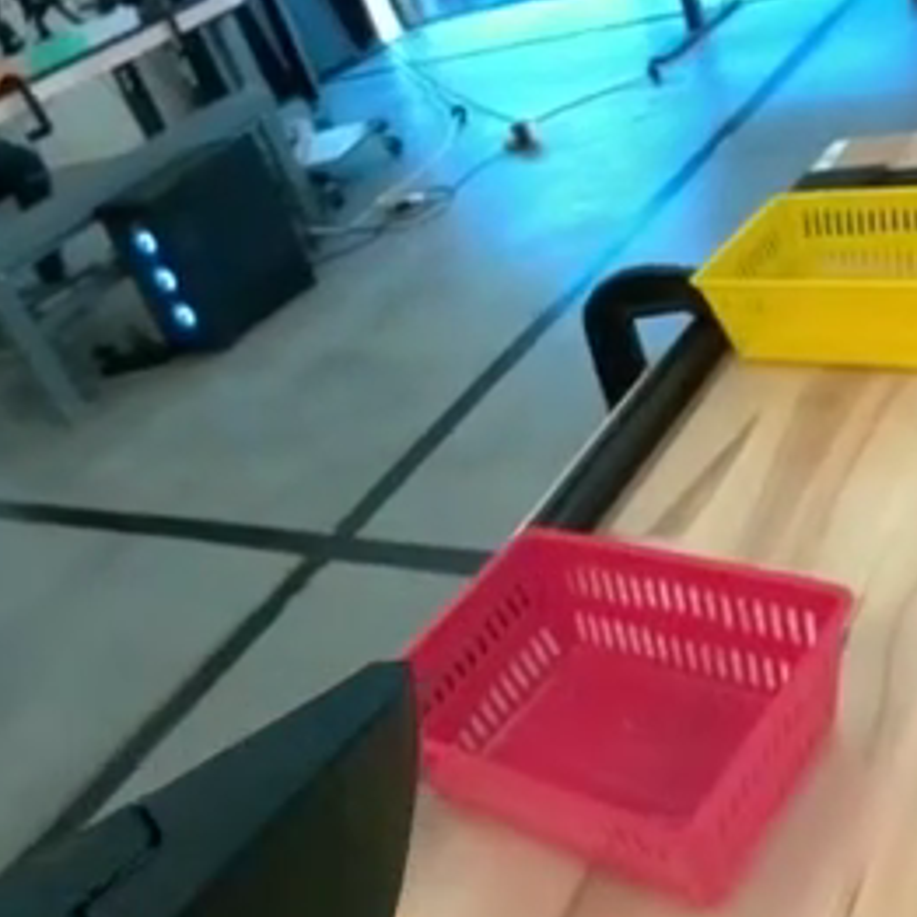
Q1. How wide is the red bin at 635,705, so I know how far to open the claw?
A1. Measured across, the red bin at 635,705 comes to 154 mm.

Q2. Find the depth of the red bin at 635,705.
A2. From the lens, the red bin at 635,705 is about 454 mm away.

